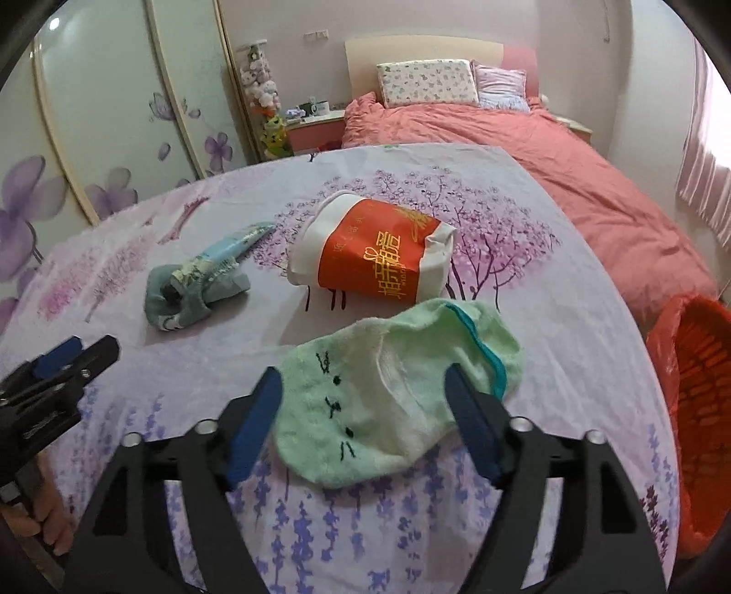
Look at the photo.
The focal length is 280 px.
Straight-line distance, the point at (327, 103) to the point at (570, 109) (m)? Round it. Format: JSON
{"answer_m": 2.1}
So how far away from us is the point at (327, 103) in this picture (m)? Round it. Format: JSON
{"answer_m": 1.7}
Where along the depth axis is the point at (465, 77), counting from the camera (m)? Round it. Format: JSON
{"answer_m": 1.4}
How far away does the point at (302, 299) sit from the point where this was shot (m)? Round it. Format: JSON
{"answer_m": 0.2}
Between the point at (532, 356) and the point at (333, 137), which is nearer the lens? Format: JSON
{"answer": "point at (532, 356)"}
